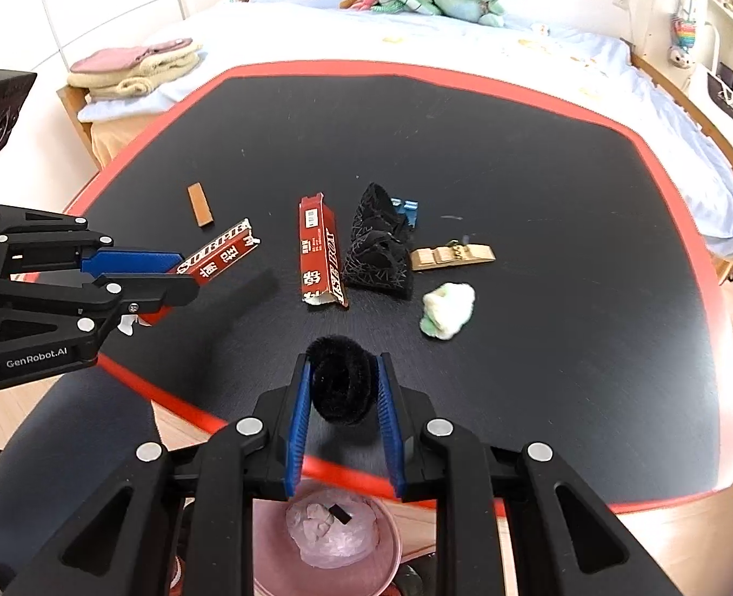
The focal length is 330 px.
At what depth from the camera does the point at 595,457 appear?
0.141m

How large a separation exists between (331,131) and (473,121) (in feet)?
0.513

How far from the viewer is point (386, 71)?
0.398 m

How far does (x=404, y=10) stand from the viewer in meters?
0.913

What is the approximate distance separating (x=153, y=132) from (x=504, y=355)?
0.478 metres

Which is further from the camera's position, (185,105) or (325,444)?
(185,105)

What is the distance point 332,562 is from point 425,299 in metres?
0.533

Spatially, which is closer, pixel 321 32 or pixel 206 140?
pixel 206 140

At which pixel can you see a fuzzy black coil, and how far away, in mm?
(344,384), 114 mm

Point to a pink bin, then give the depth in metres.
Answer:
(330, 555), 0.449 metres

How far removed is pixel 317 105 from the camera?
0.338 meters

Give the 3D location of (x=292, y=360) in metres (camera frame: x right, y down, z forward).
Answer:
(-0.041, 0.035, 0.180)

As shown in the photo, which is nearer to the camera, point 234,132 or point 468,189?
point 468,189

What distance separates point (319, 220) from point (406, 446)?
0.170 m

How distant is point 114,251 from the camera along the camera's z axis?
0.432ft

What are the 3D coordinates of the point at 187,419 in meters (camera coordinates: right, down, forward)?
(-0.099, 0.070, 0.159)

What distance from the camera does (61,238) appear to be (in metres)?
0.111

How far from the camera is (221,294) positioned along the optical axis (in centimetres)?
20.4

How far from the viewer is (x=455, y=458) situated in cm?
6.8
